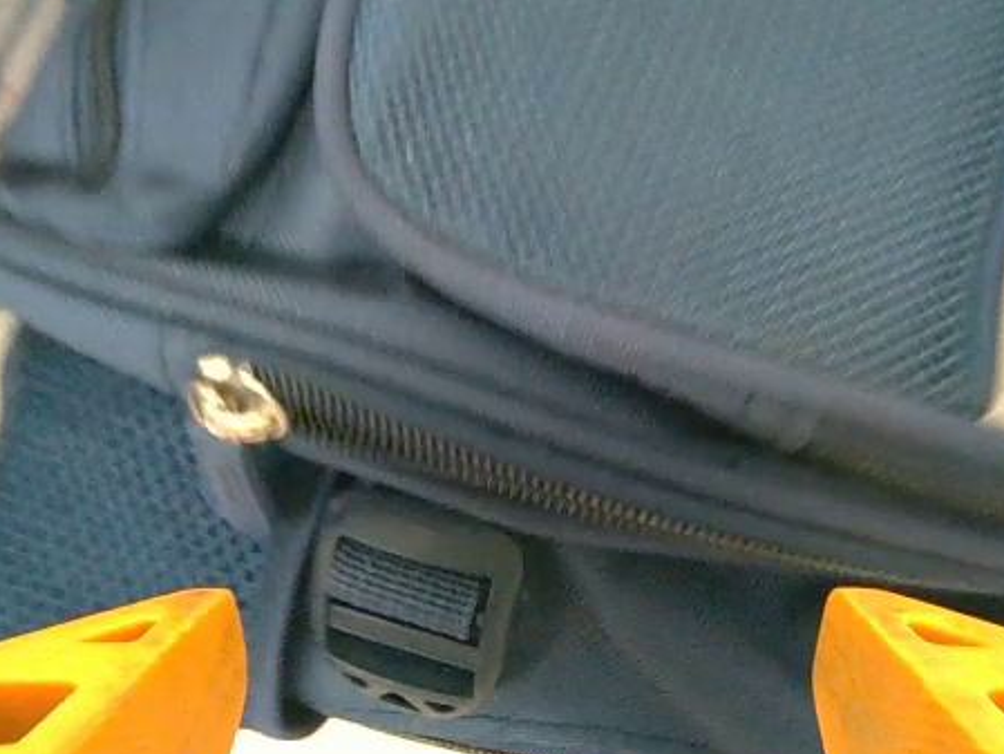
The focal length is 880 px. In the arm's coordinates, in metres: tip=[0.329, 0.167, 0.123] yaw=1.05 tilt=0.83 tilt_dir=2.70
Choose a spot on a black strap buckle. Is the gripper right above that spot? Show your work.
Black strap buckle: at (408, 611)
Where the gripper would land: (559, 635)
Error right in the picture ≈ -0.024 m
Error up in the picture ≈ 0.004 m
Picture right, in the arm's axes = (cos(yaw), sin(yaw)) = (cos(1.05), sin(1.05)) = (0.498, 0.867)
Picture up, in the arm's axes = (-sin(yaw), cos(yaw)) = (-0.867, 0.498)
Move = error right · picture right + error up · picture up = -0.024 · (0.498, 0.867) + 0.004 · (-0.867, 0.498) = (-0.015, -0.019) m
Target = tip + move = (0.329, 0.167) + (-0.015, -0.019) = (0.314, 0.148) m
Distance to move = √((-0.015)² + (-0.019)²) = 0.024 m
Lined up (within 0.02 m)? 0.024 ≥ 0.02, so no
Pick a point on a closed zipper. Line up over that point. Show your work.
Closed zipper: at (229, 399)
Where the gripper would land: (559, 635)
Error right in the picture ≈ -0.042 m
Error up in the picture ≈ 0.030 m
Picture right, in the arm's axes = (cos(yaw), sin(yaw)) = (cos(1.05), sin(1.05)) = (0.498, 0.867)
Picture up, in the arm's axes = (-sin(yaw), cos(yaw)) = (-0.867, 0.498)
Move = error right · picture right + error up · picture up = -0.042 · (0.498, 0.867) + 0.030 · (-0.867, 0.498) = (-0.047, -0.021) m
Target = tip + move = (0.329, 0.167) + (-0.047, -0.021) = (0.282, 0.146) m
Distance to move = √((-0.047)² + (-0.021)²) = 0.051 m
Lined up already (within 0.02 m)? 0.051 ≥ 0.02, so no
